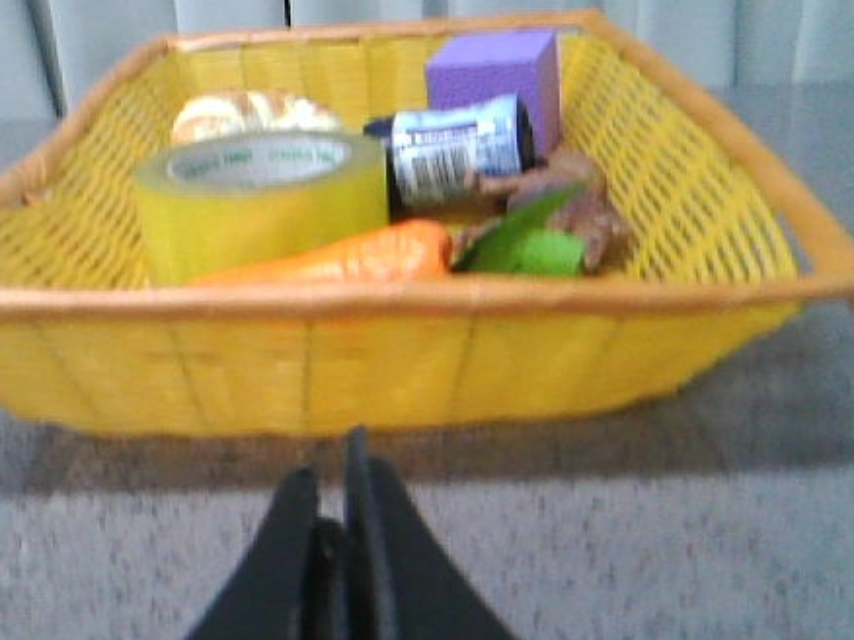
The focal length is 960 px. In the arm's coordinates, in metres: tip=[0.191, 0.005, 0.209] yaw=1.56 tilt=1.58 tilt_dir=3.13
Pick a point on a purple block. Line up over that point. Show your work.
Purple block: pixel (494, 73)
Going straight down, the gripper lands: below the image
Gap right in the image: about 0.081 m
Gap up in the image: about 0.406 m
Image right, in the arm's axes = (cos(yaw), sin(yaw)) = (cos(1.56), sin(1.56)) = (0.011, 1.000)
Image up, in the arm's axes = (-sin(yaw), cos(yaw)) = (-1.000, 0.011)
Move = gap right * image right + gap up * image up = 0.081 * (0.011, 1.000) + 0.406 * (-1.000, 0.011) = (-0.405, 0.085) m
Target = tip + move = (0.191, 0.005) + (-0.405, 0.085) = (-0.214, 0.090) m
Distance to move = sqrt((-0.405)^2 + 0.085^2) = 0.414 m
Already lined up (within 0.02 m)? 0.414 >= 0.02, so no
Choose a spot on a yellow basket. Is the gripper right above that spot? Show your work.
Yellow basket: pixel (348, 367)
Going straight down, the gripper lands: below the image
Gap right in the image: about -0.003 m
Gap up in the image: about 0.154 m
Image right, in the arm's axes = (cos(yaw), sin(yaw)) = (cos(1.56), sin(1.56)) = (0.011, 1.000)
Image up, in the arm's axes = (-sin(yaw), cos(yaw)) = (-1.000, 0.011)
Move = gap right * image right + gap up * image up = -0.003 * (0.011, 1.000) + 0.154 * (-1.000, 0.011) = (-0.154, -0.001) m
Target = tip + move = (0.191, 0.005) + (-0.154, -0.001) = (0.037, 0.004) m
Distance to move = sqrt((-0.154)^2 + (-0.001)^2) = 0.154 m
Lined up (within 0.02 m)? 0.154 >= 0.02, so no
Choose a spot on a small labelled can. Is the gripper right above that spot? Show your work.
Small labelled can: pixel (455, 153)
Going straight down, the gripper lands: below the image
Gap right in the image: about 0.052 m
Gap up in the image: about 0.345 m
Image right, in the arm's axes = (cos(yaw), sin(yaw)) = (cos(1.56), sin(1.56)) = (0.011, 1.000)
Image up, in the arm's axes = (-sin(yaw), cos(yaw)) = (-1.000, 0.011)
Move = gap right * image right + gap up * image up = 0.052 * (0.011, 1.000) + 0.345 * (-1.000, 0.011) = (-0.344, 0.056) m
Target = tip + move = (0.191, 0.005) + (-0.344, 0.056) = (-0.153, 0.061) m
Distance to move = sqrt((-0.344)^2 + 0.056^2) = 0.349 m
Lined up (within 0.02 m)? 0.349 >= 0.02, so no
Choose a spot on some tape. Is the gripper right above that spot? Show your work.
Tape: pixel (260, 203)
Going straight down, the gripper lands: below the image
Gap right in the image: about -0.033 m
Gap up in the image: about 0.259 m
Image right, in the arm's axes = (cos(yaw), sin(yaw)) = (cos(1.56), sin(1.56)) = (0.011, 1.000)
Image up, in the arm's axes = (-sin(yaw), cos(yaw)) = (-1.000, 0.011)
Move = gap right * image right + gap up * image up = -0.033 * (0.011, 1.000) + 0.259 * (-1.000, 0.011) = (-0.259, -0.030) m
Target = tip + move = (0.191, 0.005) + (-0.259, -0.030) = (-0.068, -0.025) m
Distance to move = sqrt((-0.259)^2 + (-0.030)^2) = 0.261 m
Lined up (within 0.02 m)? 0.261 >= 0.02, so no
